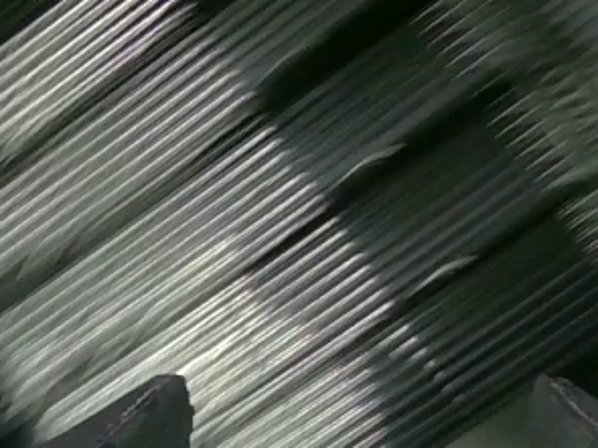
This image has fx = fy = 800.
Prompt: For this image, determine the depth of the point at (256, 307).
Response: 0.286m

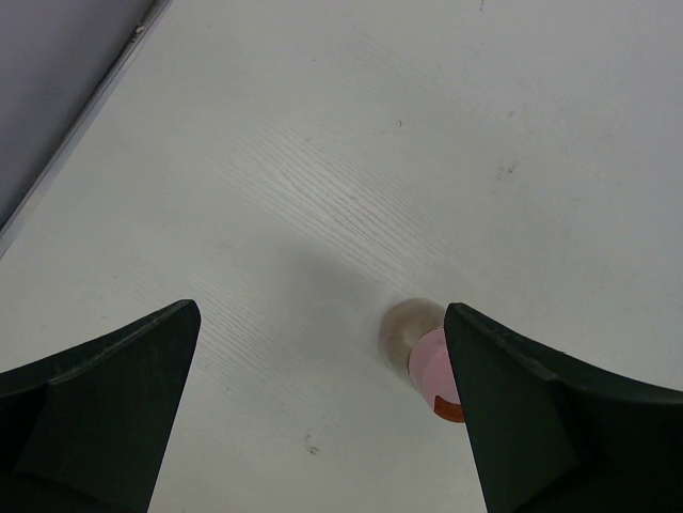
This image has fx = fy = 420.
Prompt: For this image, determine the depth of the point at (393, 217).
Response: 0.328m

